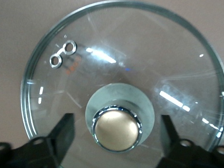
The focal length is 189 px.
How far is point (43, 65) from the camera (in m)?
0.221
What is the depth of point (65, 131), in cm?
13.3
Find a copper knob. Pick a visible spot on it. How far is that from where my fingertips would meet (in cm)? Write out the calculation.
Where the fingertips would meet: at (117, 128), depth ≈ 16.4 cm
Copper knob: at (117, 129), depth ≈ 16.4 cm
Forward = object depth − fingertip depth = 16.4 − 16.4 = 0.0 cm
Right of the fingertips ≈ 0.0 cm
Down from the fingertips ≈ 0.0 cm
Distance = √(forward² + right² + down²) = √(0.0² + 0.0² + 0.0²) = 0.0 cm
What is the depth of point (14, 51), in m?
0.220
